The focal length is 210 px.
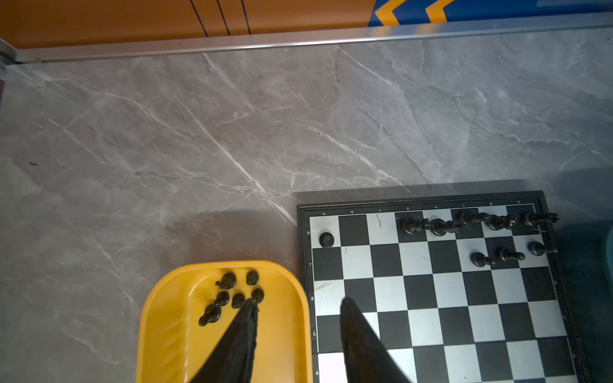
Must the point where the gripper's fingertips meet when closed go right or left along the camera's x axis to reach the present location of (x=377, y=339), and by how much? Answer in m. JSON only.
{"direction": "right", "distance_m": 0.026}

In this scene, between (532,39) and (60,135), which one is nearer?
(60,135)

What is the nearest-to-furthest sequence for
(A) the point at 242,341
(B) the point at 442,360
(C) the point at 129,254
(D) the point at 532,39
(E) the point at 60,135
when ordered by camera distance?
(A) the point at 242,341, (B) the point at 442,360, (C) the point at 129,254, (E) the point at 60,135, (D) the point at 532,39

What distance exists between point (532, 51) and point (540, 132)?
5.08 inches

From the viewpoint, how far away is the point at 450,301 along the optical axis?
252mm

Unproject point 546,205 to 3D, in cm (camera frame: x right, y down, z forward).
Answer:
(31.2, 2.1, 27.1)

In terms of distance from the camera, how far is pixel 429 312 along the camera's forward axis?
24.9 cm

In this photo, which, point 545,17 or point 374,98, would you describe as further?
point 545,17

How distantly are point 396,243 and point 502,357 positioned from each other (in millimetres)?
159

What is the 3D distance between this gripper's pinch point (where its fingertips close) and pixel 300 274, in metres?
0.17

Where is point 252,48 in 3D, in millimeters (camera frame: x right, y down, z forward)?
(-75, -207, 343)

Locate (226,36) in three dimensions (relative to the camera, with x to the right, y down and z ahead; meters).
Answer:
(-0.122, -0.234, 0.356)

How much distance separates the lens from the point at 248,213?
0.29 meters

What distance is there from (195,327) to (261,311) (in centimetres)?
8.3

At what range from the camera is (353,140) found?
0.31 meters

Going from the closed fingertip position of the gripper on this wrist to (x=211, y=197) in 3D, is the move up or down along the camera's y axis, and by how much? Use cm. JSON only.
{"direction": "up", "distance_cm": 3.8}

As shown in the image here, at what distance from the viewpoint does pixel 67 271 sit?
280 mm

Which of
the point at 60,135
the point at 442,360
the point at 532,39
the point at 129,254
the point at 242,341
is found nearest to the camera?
the point at 242,341

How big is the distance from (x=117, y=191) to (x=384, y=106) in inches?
15.74

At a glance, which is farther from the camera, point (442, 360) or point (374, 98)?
point (374, 98)

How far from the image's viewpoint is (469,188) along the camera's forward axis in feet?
0.98

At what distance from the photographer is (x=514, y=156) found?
306mm

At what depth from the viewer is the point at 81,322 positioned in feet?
0.88

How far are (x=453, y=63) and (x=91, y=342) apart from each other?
61.8cm

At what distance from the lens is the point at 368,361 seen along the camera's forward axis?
0.06 m

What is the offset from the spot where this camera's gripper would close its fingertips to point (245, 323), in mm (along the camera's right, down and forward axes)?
(-19, -5, -17)

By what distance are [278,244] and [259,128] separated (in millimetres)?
157
